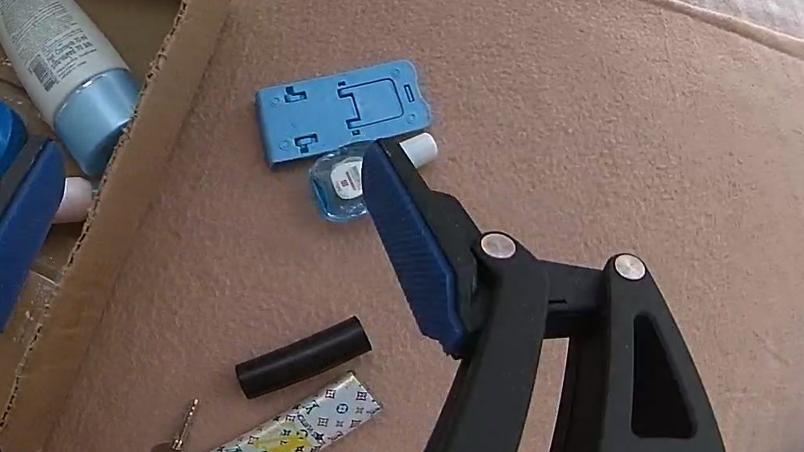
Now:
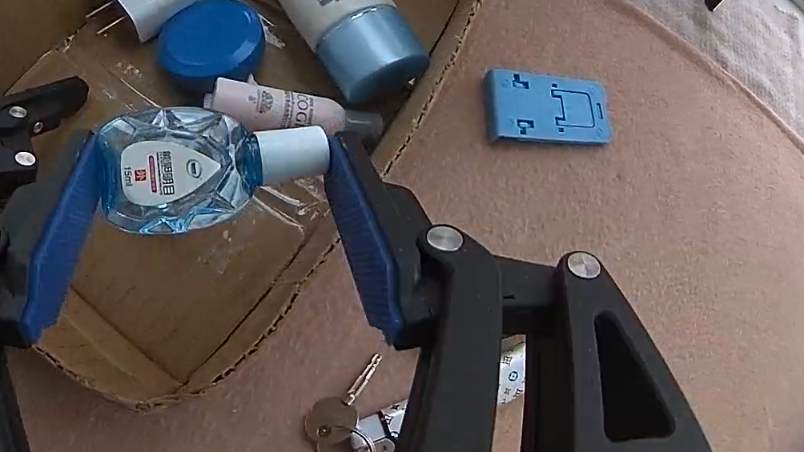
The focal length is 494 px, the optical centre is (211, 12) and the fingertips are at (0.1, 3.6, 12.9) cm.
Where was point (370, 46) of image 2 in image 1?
[100, 115]
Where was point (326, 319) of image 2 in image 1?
[136, 373]
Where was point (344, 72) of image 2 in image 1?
[76, 149]
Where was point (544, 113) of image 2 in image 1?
[330, 120]
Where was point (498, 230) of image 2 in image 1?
[296, 260]
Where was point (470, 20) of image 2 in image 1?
[151, 71]
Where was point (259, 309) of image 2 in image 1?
[64, 373]
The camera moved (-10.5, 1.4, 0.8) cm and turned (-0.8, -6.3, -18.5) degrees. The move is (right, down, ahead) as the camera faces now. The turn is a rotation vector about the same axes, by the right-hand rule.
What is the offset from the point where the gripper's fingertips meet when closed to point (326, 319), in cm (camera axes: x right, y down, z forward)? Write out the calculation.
Same point in image 1: (136, 373)
Lens distortion: too large to triangulate
Estimated depth ≈ 16.3 cm
Right of the camera ≈ 4.5 cm
Down from the camera ≈ 12.1 cm
Offset = (right, down, depth) - fingertips = (4.5, 12.1, 16.3) - (0.1, 3.6, 12.9) = (4.4, 8.5, 3.4) cm
Between the fingers? no
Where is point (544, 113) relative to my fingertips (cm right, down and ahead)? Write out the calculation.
Same point in image 1: (330, 120)
Lens distortion: too large to triangulate
Estimated depth ≈ 19.7 cm
Right of the camera ≈ 16.2 cm
Down from the camera ≈ 4.9 cm
Offset = (right, down, depth) - fingertips = (16.2, 4.9, 19.7) - (0.1, 3.6, 12.9) = (16.1, 1.3, 6.8) cm
Between the fingers? no
